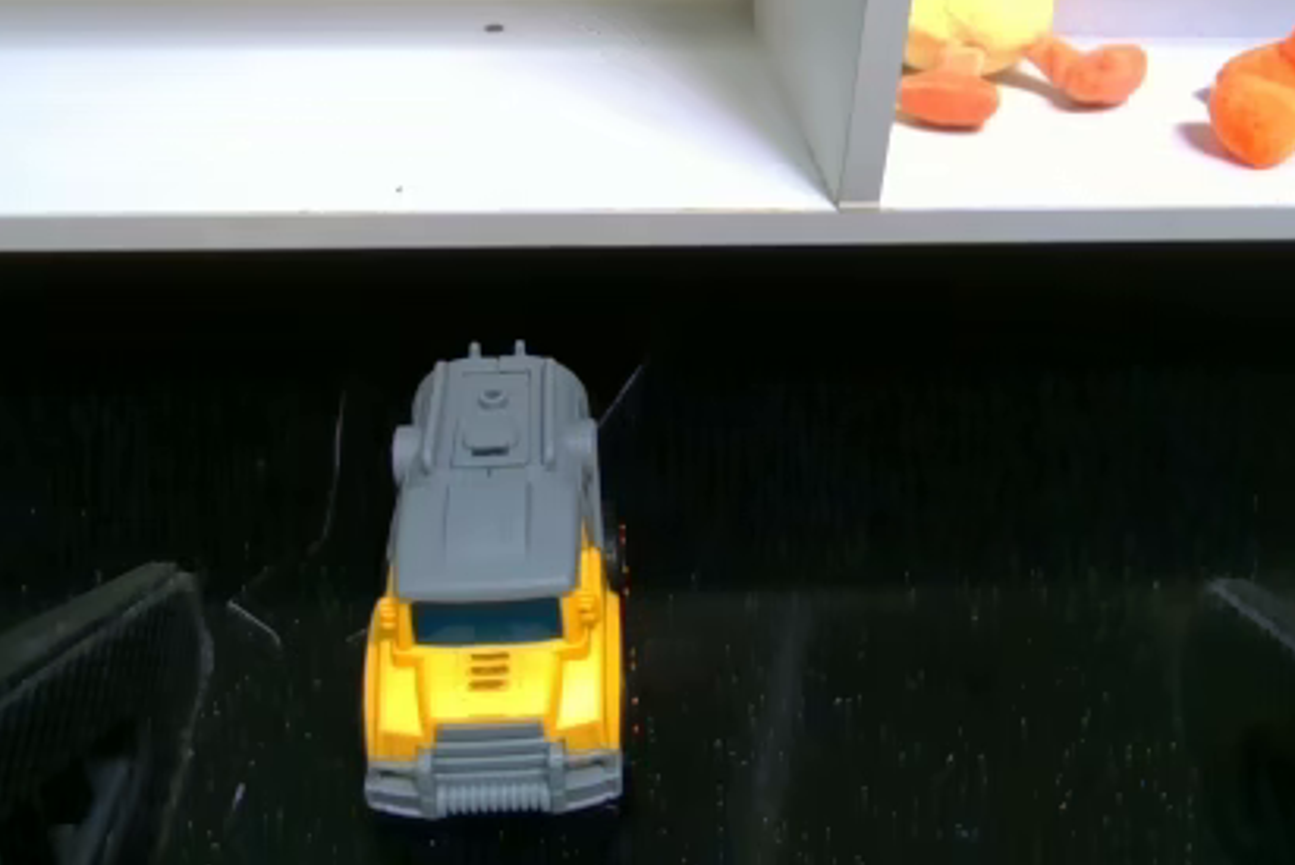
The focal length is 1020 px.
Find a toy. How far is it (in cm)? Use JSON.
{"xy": [495, 652], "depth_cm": 21.6}
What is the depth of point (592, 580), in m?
0.225
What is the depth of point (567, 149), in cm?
31.7
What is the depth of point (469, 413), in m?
0.249
